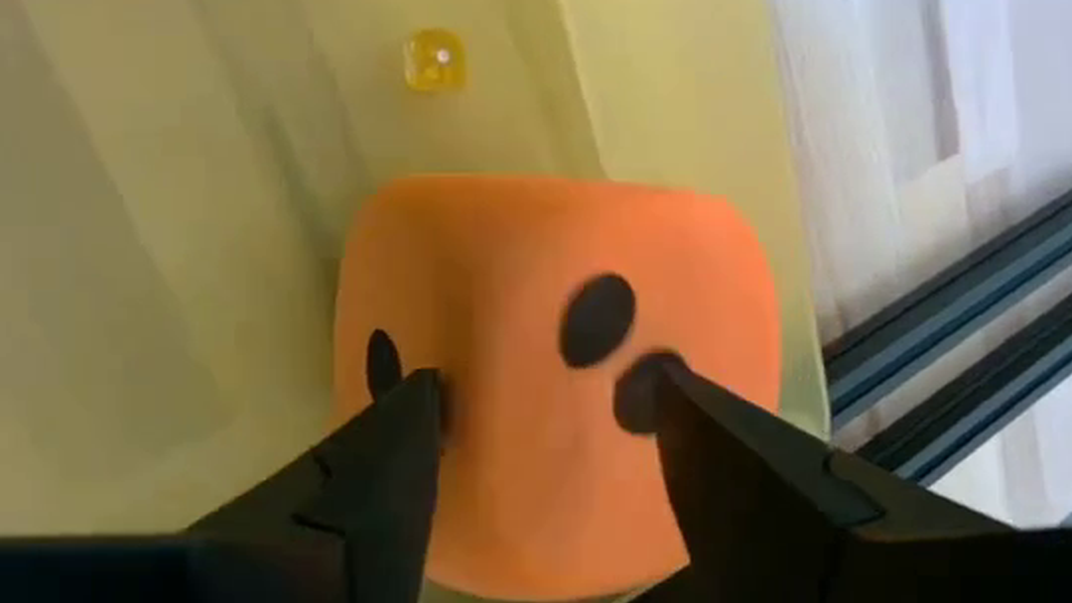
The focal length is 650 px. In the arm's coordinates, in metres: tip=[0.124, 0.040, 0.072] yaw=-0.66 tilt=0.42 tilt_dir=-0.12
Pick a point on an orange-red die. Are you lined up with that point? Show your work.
Orange-red die: at (552, 369)
Going straight down, the gripper lands at: (564, 403)
Gap right in the picture ≈ -0.004 m
Gap up in the picture ≈ 0.006 m
Picture right, in the arm's axes = (cos(yaw), sin(yaw)) = (cos(-0.66), sin(-0.66)) = (0.790, -0.613)
Picture up, in the arm's axes = (-sin(yaw), cos(yaw)) = (0.613, 0.790)
Move = gap right × picture right + gap up × picture up = -0.004 × (0.790, -0.613) + 0.006 × (0.613, 0.790) = (0.001, 0.007) m
New position = tip + move = (0.124, 0.040) + (0.001, 0.007) = (0.125, 0.047) m
Length of the move = √(0.001² + 0.007²) = 0.007 m
Lined up (within 0.02 m)? 0.007 < 0.02, so yes
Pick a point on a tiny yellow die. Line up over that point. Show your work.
Tiny yellow die: at (435, 60)
Going straight down, the gripper lands at: (564, 403)
Gap right in the picture ≈ 0.002 m
Gap up in the picture ≈ 0.071 m
Picture right, in the arm's axes = (cos(yaw), sin(yaw)) = (cos(-0.66), sin(-0.66)) = (0.790, -0.613)
Picture up, in the arm's axes = (-sin(yaw), cos(yaw)) = (0.613, 0.790)
Move = gap right × picture right + gap up × picture up = 0.002 × (0.790, -0.613) + 0.071 × (0.613, 0.790) = (0.045, 0.055) m
New position = tip + move = (0.124, 0.040) + (0.045, 0.055) = (0.169, 0.095) m
Length of the move = √(0.045² + 0.055²) = 0.071 m
Already lined up (within 0.02 m)? 0.071 ≥ 0.02, so no
